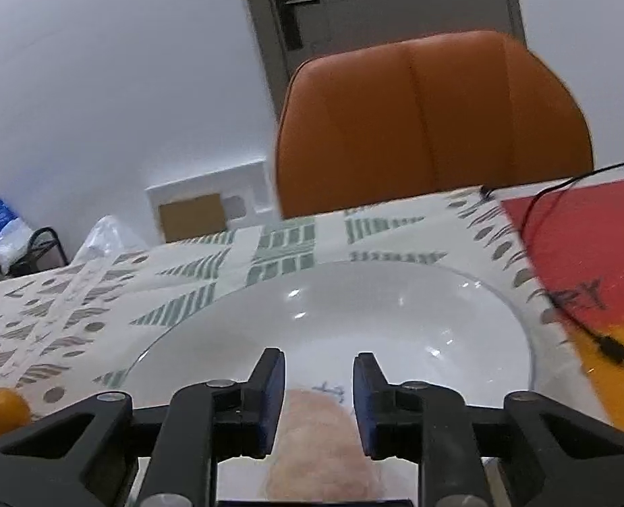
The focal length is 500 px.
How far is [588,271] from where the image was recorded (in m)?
0.321

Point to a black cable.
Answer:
[583,323]

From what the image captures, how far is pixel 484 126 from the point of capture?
726mm

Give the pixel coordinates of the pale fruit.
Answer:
[324, 447]

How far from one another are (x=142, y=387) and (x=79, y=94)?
1745 mm

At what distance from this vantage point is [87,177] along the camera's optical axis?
5.895ft

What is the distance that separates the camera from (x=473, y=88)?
71.9 cm

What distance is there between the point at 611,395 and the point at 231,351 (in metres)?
0.216

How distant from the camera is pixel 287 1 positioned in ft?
4.938

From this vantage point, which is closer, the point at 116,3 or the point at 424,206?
the point at 424,206

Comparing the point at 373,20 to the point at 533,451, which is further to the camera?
the point at 373,20

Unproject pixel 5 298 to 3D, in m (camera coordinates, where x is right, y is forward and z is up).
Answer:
(-0.370, 0.527, -0.057)

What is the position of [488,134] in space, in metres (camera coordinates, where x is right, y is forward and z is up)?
(0.271, 0.728, 0.182)

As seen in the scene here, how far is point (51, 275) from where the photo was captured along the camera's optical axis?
1.842ft

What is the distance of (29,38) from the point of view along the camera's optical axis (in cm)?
158.6

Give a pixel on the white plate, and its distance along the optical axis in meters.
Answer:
(436, 308), 0.272 meters

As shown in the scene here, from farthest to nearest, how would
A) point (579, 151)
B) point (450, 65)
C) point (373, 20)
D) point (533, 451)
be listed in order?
point (373, 20)
point (450, 65)
point (579, 151)
point (533, 451)

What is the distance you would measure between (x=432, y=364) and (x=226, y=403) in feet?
0.591

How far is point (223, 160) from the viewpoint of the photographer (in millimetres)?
1741

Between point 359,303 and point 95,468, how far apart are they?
243 mm
